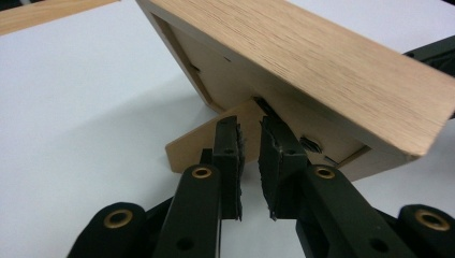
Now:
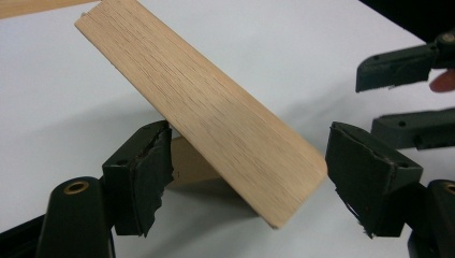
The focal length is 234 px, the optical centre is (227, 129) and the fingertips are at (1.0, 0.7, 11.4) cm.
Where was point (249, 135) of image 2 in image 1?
[357, 64]
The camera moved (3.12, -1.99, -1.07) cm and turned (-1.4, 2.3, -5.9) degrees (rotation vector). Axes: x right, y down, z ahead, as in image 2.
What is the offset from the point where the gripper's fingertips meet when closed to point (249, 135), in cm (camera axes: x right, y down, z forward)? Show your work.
Match in image 1: (357, 64)
Lens distortion: small
Without the rotation = (357, 64) rotated by (1.4, -2.3, 5.9) degrees = (352, 72)
Shift in x = 352 − 249 = 103 px
Pixels from centre = 352 − 227 = 125 px
Depth = (focal length × move right − pixels from centre × move ahead) / shift = (234 × 3.12 − 125 × (-1.07)) / 103 = (730.08 − (-133.75)) / 103 = 863.83 / 103 = 8.4 cm
Right of the camera = (x − centre x) × depth / focal length = (249 − 227) × 8.4 / 234 = 0.8 cm
Down from the camera = (y − centre y) × depth / focal length = (135 − 129) × 8.4 / 234 = 0.2 cm
From the fingertips = (right, down, depth) − fingertips = (0.8, 0.2, 8.4) − (1.0, 0.7, 11.4) = (-0.2, -0.5, -3.0) cm
Between the fingers? maybe
